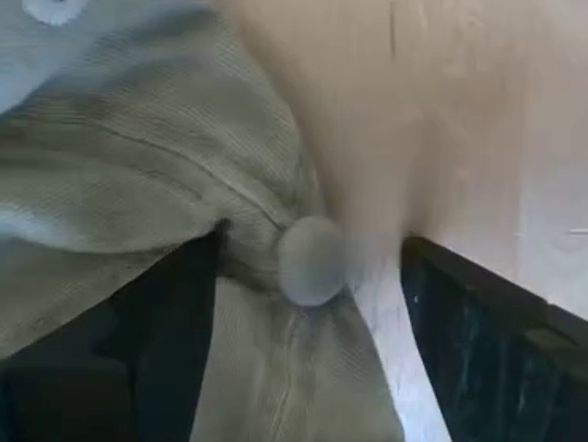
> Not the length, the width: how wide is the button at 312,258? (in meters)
0.013
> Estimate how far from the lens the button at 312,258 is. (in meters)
0.095
